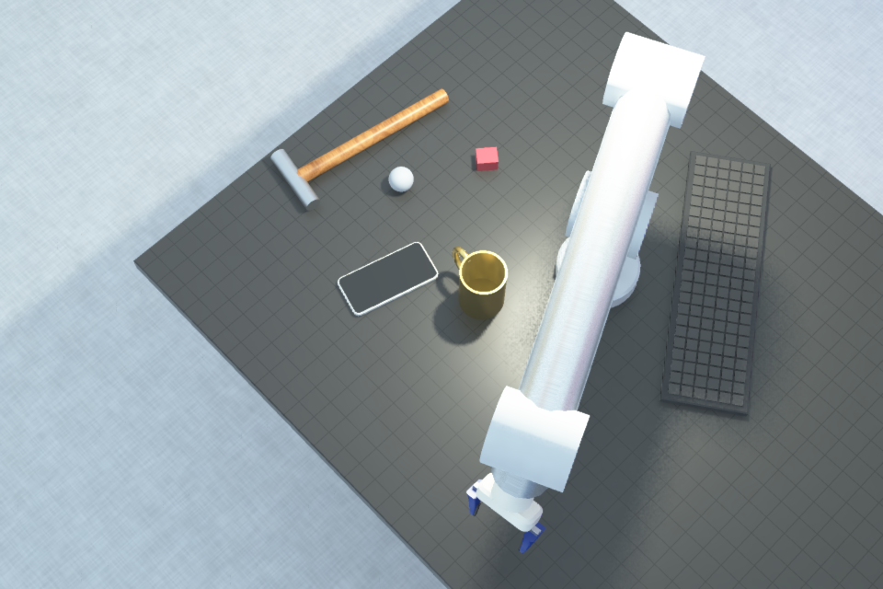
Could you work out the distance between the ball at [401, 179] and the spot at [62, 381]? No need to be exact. About 1.0 m
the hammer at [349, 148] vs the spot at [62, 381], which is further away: The spot at [62, 381]
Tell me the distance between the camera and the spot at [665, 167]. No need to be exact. About 2.1 m
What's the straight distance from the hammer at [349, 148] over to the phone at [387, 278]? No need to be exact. About 0.2 m
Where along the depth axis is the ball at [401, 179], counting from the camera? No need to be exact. About 2.1 m
